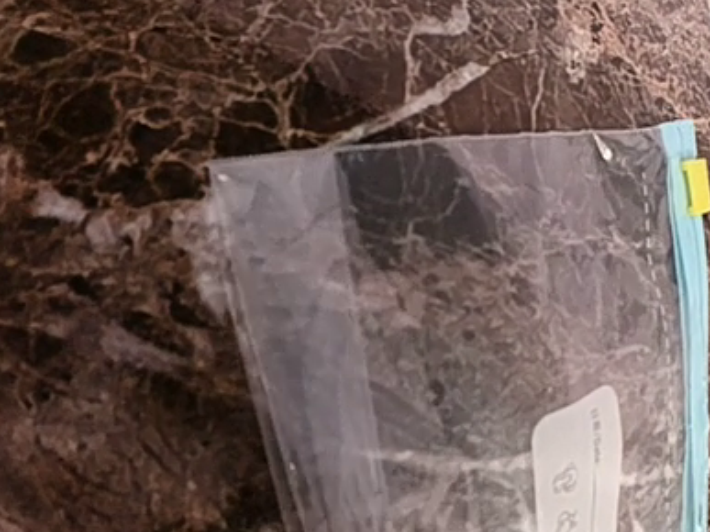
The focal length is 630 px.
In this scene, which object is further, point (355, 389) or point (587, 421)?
point (587, 421)

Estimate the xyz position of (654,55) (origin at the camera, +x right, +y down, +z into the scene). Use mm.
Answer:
(80, -57, 150)

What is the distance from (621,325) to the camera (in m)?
0.14

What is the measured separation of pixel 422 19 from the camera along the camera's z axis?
11.0 cm

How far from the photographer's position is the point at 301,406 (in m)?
0.10

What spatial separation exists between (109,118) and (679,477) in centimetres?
16.3

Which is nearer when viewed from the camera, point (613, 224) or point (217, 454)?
point (217, 454)

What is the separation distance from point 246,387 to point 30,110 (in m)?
0.05

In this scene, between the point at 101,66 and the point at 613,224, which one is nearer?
the point at 101,66

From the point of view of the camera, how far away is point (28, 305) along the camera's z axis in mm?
76

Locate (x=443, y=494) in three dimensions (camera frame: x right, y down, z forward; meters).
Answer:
(0.016, 0.042, 0.109)

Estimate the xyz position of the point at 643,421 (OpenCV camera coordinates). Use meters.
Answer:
(0.071, 0.038, 0.141)

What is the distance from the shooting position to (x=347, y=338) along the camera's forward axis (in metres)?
0.10

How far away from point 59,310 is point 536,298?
3.45 inches

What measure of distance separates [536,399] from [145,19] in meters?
0.10

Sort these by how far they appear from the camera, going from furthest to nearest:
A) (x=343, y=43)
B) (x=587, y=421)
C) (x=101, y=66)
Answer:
(x=587, y=421)
(x=343, y=43)
(x=101, y=66)

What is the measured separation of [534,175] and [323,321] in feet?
0.18

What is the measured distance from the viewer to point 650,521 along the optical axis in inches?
5.68

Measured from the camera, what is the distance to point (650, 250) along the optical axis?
0.14 m

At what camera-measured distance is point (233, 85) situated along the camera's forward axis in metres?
0.09

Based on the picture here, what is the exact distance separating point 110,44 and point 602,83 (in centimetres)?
10.9

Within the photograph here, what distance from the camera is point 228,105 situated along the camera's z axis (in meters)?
0.09

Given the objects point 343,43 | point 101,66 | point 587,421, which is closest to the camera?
point 101,66
